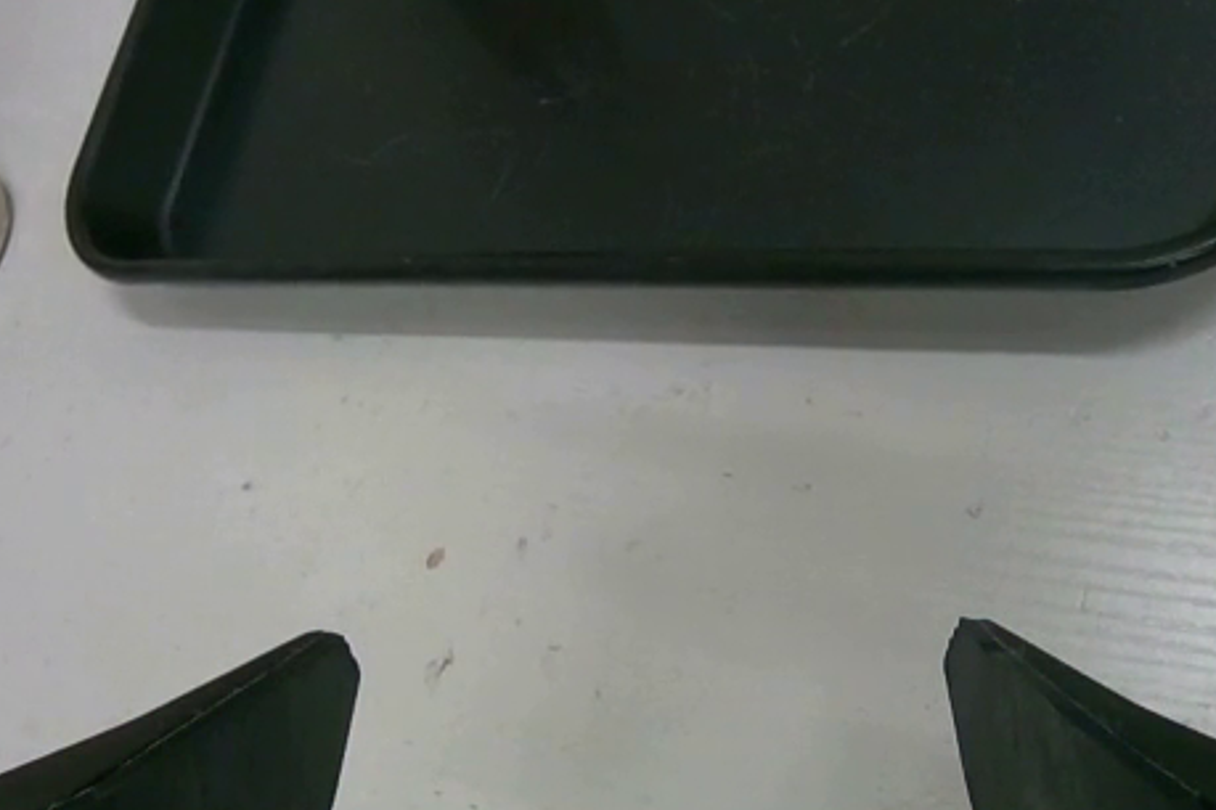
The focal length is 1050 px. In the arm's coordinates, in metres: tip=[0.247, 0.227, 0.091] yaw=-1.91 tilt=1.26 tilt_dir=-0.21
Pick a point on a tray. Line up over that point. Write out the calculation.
Tray: pixel (600, 75)
Spot straight below the gripper: (801, 724)
Offset right in the image ≈ -0.045 m
Offset up in the image ≈ 0.177 m
Image right, in the arm's axes = (cos(yaw), sin(yaw)) = (cos(-1.91), sin(-1.91)) = (-0.333, -0.943)
Image up, in the arm's axes = (-sin(yaw), cos(yaw)) = (0.943, -0.333)
Move = offset right × image right + offset up × image up = -0.045 × (-0.333, -0.943) + 0.177 × (0.943, -0.333) = (0.182, -0.017) m
Goal = tip + move = (0.247, 0.227) + (0.182, -0.017) = (0.429, 0.210) m
Distance to move = √(0.182² + (-0.017)²) = 0.183 m
Lined up already (within 0.02 m)? 0.183 ≥ 0.02, so no
